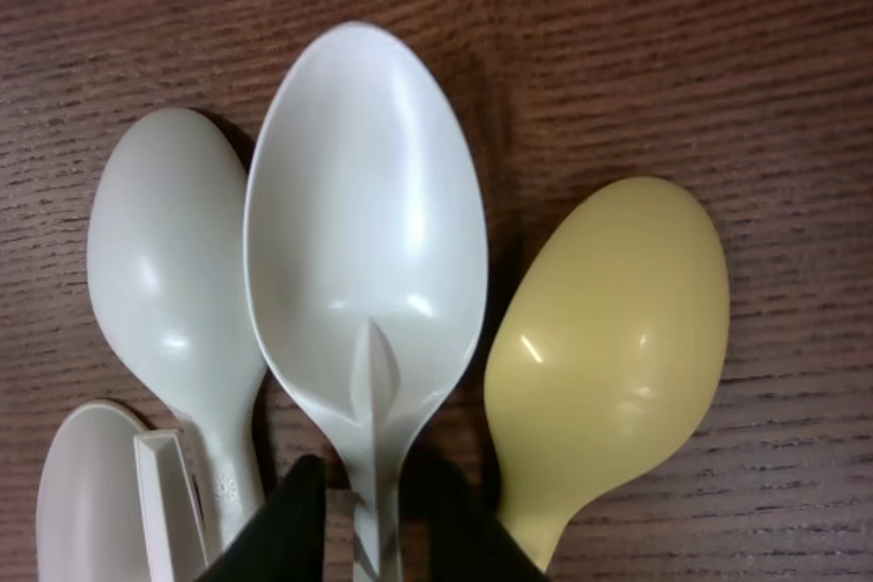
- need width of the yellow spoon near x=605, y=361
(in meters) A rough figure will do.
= 0.03
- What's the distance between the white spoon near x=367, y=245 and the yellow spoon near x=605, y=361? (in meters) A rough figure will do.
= 0.04
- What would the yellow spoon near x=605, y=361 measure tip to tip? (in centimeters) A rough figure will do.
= 5
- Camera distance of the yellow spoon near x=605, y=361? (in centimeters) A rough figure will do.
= 7
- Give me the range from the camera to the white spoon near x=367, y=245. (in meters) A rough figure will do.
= 0.08
